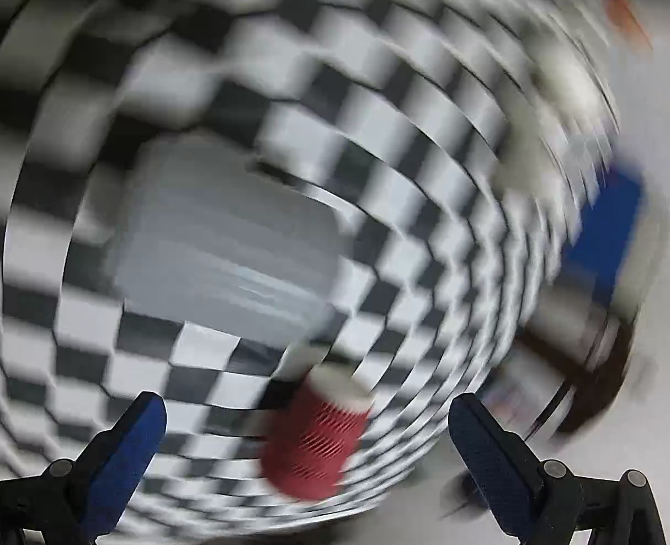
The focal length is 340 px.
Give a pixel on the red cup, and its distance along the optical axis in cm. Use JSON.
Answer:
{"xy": [314, 442], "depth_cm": 24.5}

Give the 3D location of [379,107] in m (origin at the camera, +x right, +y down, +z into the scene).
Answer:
(0.031, -0.110, 0.208)

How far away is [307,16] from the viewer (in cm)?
15.9

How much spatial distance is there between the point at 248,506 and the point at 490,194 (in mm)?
468

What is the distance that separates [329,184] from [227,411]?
204mm

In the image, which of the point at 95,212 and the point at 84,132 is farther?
the point at 95,212

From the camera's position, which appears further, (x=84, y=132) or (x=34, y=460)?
(x=34, y=460)

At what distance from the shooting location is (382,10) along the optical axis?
17.5 centimetres

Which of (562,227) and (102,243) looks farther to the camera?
(562,227)

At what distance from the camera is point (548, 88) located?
0.873 feet

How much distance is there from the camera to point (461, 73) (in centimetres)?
22.4

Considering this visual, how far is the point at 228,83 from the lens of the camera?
159mm

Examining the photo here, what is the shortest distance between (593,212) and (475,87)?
3.301ft

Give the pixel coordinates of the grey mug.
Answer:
(227, 249)

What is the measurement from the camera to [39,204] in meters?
0.13

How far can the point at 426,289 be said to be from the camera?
31.1 cm

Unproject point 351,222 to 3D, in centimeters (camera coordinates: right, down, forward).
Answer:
(1.2, -3.5, 23.9)

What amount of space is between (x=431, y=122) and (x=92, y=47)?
0.23m

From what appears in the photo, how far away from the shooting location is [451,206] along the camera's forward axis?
28.0 cm
